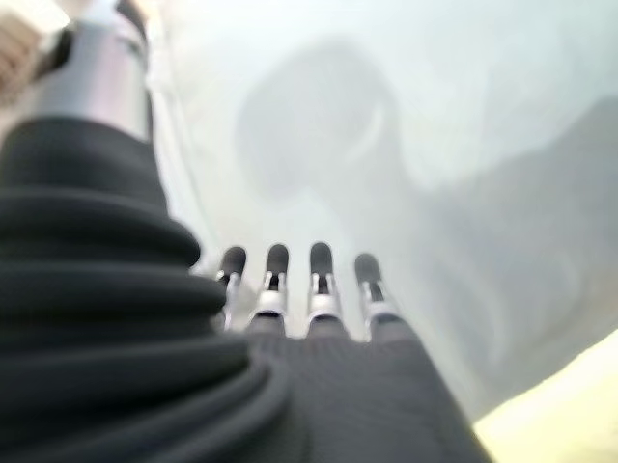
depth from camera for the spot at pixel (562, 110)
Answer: 22.0 cm.
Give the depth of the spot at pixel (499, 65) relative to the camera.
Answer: 23.4 cm.
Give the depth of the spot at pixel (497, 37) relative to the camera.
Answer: 23.5 cm.
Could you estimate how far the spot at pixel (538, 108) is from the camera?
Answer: 22.6 cm.
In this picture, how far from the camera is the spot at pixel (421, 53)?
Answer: 25.6 cm.
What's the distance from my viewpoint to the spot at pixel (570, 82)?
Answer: 21.8 cm.
